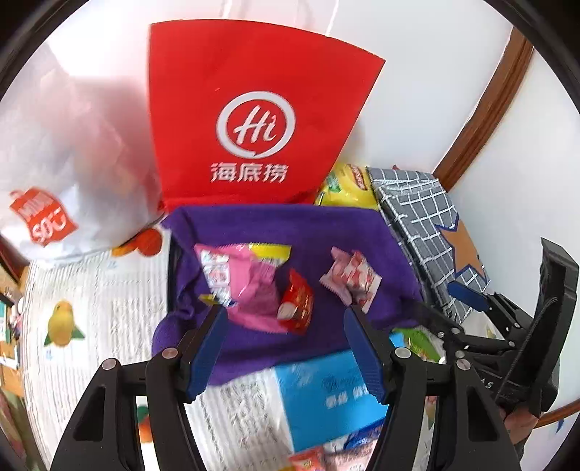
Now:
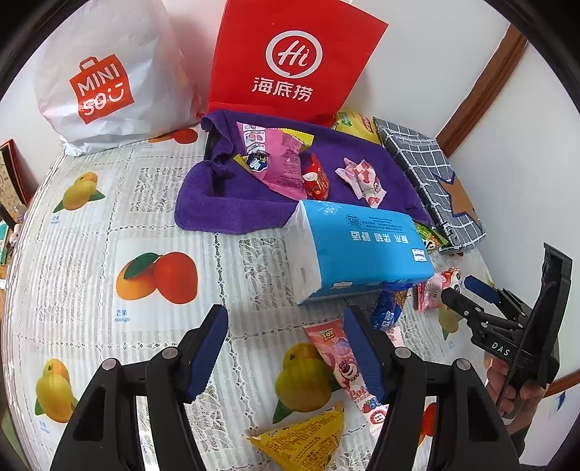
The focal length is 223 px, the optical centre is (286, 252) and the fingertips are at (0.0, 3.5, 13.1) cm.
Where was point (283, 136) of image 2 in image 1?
[250, 269]
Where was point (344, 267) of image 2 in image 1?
[316, 435]
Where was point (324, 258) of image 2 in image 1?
[296, 432]
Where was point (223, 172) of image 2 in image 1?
[191, 316]
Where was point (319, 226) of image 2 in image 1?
[293, 402]
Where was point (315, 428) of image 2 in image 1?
out of view
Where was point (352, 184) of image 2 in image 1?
[340, 293]
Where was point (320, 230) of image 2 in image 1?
[292, 406]
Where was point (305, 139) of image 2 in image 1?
[280, 255]
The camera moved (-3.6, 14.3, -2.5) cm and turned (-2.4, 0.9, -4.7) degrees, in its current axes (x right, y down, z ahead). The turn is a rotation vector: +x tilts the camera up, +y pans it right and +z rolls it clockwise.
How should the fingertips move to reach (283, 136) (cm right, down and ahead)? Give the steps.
Match in image 1: (250, 269)
Lens distortion: too large to triangulate
Estimated depth: about 24.0 cm
Right of the camera: about -0.3 cm
Down from the camera: about -13.7 cm
From the fingertips = (right, down, depth) - fingertips = (-0.3, -13.7, 24.0) - (0.0, 3.5, 13.1) = (-0.3, -17.2, 10.9) cm
Between the fingers? no
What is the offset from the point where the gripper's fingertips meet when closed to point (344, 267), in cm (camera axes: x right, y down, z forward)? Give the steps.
Match in image 1: (316, 435)
Lens distortion: too large to triangulate
Estimated depth: about 17.6 cm
Right of the camera = (x - centre x) * depth / focal length = (344 - 286) * 17.6 / 223 = 4.6 cm
Down from the camera = (y - centre y) * depth / focal length = (267 - 252) * 17.6 / 223 = 1.2 cm
From the fingertips = (right, down, depth) - fingertips = (4.6, 1.2, 17.6) - (0.0, 3.5, 13.1) = (4.6, -2.3, 4.5) cm
Between the fingers? no
